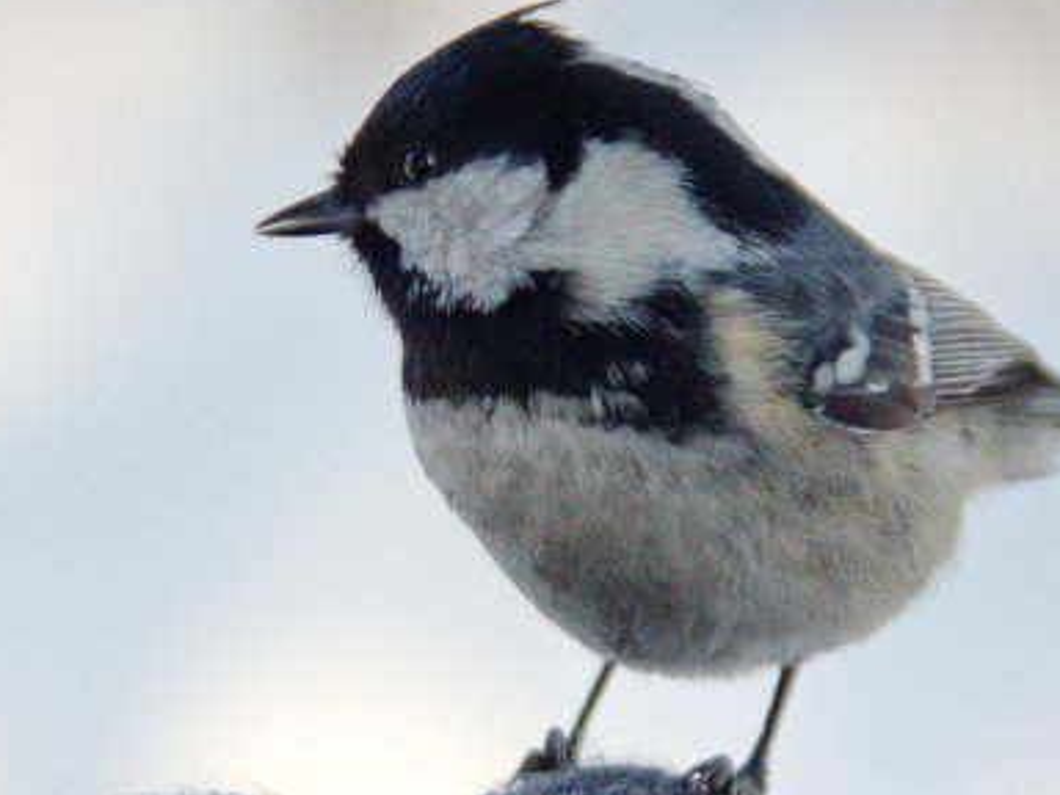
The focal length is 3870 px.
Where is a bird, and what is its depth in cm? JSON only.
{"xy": [680, 365], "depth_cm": 31.1}
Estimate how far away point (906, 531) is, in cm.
33.2
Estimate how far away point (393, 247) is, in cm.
31.8
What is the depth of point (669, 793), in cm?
30.6
